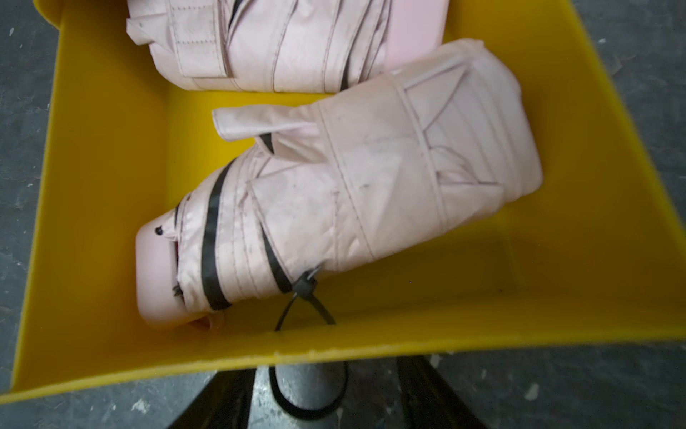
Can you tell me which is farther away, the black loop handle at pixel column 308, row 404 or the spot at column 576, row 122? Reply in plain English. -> The black loop handle at pixel column 308, row 404 lies farther out.
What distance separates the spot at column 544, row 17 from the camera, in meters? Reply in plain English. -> Looks like 0.069 meters.
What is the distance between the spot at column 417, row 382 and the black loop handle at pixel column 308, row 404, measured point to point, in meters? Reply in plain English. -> 0.066 meters or so.
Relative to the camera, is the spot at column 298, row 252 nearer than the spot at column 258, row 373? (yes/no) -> yes
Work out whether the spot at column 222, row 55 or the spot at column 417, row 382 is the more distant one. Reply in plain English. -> The spot at column 222, row 55 is more distant.
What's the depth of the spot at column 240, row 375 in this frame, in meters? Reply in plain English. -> Its depth is about 0.075 meters.
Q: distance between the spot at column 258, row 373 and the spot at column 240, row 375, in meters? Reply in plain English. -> Best guess: 0.052 meters.
